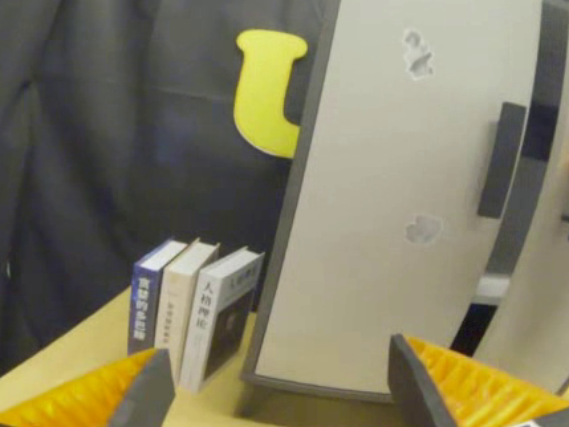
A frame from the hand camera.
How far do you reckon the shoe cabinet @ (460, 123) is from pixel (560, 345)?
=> 419 mm
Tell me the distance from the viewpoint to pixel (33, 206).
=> 1115 mm
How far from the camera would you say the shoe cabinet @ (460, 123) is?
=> 492 mm
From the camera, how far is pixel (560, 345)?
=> 523 mm
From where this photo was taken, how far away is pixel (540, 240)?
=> 493 mm
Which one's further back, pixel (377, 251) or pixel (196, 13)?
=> pixel (196, 13)
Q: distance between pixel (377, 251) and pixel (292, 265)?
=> 115 mm
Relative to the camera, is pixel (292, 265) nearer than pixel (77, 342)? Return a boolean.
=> true
